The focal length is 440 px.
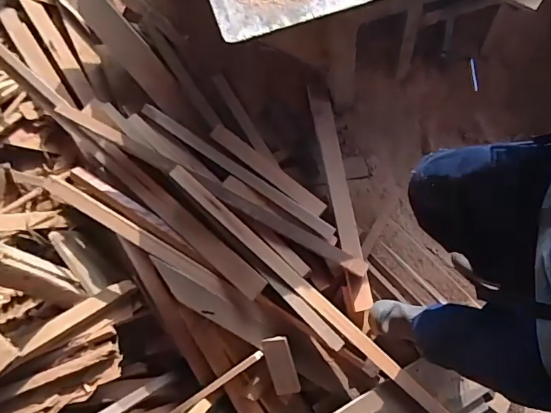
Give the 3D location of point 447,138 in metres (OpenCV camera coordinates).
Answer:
(0.639, -0.251, 1.545)

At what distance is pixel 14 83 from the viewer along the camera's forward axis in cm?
198.3

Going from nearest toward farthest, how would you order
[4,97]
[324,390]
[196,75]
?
[324,390] < [196,75] < [4,97]

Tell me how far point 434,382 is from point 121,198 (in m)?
1.114

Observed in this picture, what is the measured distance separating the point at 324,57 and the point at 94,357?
1.117m

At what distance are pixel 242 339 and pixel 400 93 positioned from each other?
0.947 m

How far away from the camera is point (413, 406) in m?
1.208

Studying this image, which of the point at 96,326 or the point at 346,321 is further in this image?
the point at 96,326

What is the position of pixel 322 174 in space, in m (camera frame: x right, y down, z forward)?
(0.165, -0.103, 1.447)

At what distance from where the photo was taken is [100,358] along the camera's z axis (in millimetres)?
1411

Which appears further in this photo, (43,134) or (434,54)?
(43,134)

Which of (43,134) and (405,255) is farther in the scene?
(43,134)

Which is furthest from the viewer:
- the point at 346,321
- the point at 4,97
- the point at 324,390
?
the point at 4,97

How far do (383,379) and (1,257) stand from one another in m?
1.070

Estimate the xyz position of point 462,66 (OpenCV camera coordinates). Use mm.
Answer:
(612, -455, 1359)

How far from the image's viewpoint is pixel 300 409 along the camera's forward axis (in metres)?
1.371

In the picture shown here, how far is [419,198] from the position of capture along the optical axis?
31.65 inches

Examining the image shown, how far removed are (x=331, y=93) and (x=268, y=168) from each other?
0.300 meters

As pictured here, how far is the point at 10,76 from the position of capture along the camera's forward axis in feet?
6.378

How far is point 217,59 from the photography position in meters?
1.503

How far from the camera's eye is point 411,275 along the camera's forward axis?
53.73 inches

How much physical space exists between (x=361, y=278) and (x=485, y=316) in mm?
390

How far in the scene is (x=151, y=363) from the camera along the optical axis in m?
1.580
